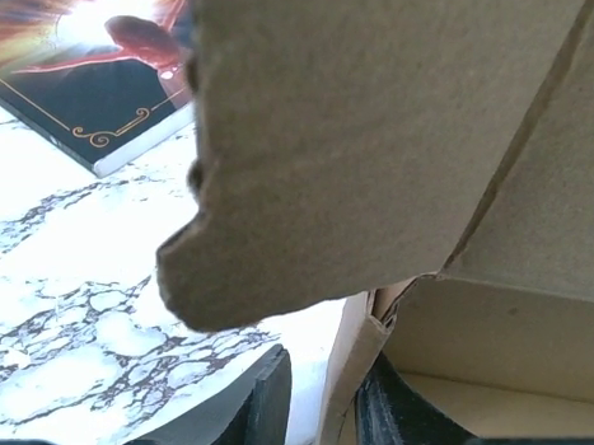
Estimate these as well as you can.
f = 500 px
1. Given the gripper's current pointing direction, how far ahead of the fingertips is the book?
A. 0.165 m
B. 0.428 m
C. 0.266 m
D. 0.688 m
A. 0.165 m
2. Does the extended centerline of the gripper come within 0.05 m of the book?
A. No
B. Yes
A. No
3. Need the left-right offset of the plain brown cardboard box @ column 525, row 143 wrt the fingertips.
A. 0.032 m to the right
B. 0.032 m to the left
A. 0.032 m to the right
